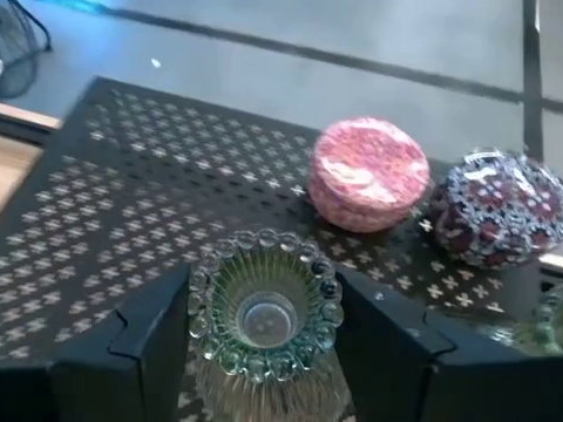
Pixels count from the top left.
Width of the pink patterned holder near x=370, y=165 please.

2.3 inches.

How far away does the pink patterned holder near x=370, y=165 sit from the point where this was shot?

8.0 inches.

